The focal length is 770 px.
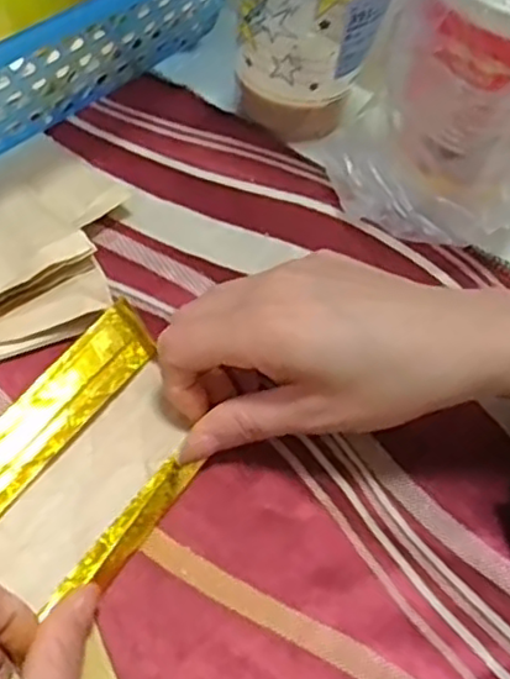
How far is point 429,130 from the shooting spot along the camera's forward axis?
14.65 inches

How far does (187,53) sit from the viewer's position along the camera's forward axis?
47.7cm

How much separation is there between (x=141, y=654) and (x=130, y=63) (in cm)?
30.3

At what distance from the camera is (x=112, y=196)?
0.37 metres

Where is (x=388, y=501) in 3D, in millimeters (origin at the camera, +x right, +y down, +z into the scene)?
(52, 64, 315)

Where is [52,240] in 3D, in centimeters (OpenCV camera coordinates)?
(-9.4, -4.6, 34.4)

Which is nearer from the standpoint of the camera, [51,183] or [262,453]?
[262,453]

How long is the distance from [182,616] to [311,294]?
0.14 meters

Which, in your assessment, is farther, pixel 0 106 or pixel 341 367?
pixel 0 106

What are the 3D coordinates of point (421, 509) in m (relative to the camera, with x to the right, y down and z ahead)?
(0.065, 0.067, 0.315)

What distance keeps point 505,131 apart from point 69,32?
208 millimetres

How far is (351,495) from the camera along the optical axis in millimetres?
315

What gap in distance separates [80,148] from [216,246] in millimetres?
100

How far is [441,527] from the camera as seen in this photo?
313mm

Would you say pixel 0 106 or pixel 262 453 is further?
pixel 0 106

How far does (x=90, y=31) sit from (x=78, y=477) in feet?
0.72

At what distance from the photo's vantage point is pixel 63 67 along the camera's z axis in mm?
370

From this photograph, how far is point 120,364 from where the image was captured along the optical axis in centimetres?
32.3

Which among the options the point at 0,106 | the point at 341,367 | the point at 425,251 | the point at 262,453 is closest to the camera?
the point at 341,367

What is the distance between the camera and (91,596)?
259 millimetres

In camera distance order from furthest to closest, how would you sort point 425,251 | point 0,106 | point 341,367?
point 425,251 > point 0,106 > point 341,367

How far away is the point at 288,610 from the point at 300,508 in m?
0.04

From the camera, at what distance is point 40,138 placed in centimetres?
40.5
